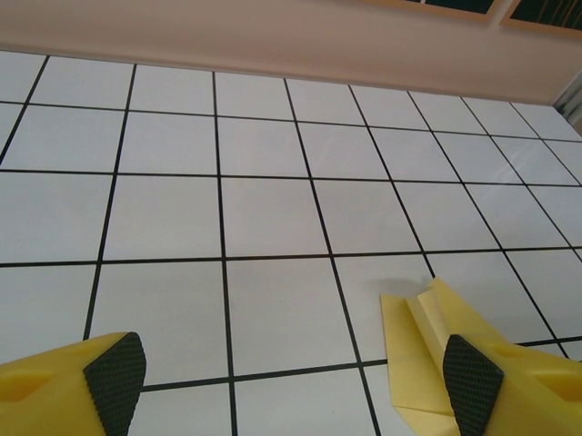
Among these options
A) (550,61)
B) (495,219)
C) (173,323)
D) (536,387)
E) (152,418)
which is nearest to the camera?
(536,387)

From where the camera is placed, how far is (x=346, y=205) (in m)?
0.382

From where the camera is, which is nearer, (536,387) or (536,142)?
(536,387)

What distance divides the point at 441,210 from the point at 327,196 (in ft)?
0.443

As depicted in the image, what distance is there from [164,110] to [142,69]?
3.45 inches

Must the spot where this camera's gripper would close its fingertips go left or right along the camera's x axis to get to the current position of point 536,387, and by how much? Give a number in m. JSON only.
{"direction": "right", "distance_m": 0.043}

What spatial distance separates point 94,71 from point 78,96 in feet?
0.177

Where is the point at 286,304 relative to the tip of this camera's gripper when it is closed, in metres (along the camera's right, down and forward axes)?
(-0.003, 0.036, 0.205)

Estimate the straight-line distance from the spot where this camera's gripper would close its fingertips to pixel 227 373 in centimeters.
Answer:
18.5

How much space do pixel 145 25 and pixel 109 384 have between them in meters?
0.505

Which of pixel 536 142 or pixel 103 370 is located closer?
pixel 103 370

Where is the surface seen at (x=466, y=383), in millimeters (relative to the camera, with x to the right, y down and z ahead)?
(40, 37, 80)

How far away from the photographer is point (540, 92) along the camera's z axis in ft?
2.173

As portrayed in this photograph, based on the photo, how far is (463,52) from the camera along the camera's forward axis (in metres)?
0.570

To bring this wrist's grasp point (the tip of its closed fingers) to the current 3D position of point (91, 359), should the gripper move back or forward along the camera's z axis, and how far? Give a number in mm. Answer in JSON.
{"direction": "back", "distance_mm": 20}

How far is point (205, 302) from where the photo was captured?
0.286m

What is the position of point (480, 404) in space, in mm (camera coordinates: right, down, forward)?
(42, 40, 77)

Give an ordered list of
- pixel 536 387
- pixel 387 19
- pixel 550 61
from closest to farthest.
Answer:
pixel 536 387, pixel 387 19, pixel 550 61

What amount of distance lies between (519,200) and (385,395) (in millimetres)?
324

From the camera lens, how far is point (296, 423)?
9.65 inches

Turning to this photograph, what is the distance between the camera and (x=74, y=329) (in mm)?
253

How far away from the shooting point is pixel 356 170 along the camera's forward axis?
42.1cm

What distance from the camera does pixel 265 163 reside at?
39.7 centimetres

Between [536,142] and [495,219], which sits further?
[536,142]

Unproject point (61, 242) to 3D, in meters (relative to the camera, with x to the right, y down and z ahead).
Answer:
(-0.187, 0.018, 0.292)

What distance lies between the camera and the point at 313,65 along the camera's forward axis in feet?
1.786

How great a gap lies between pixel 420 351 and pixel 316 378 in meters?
0.094
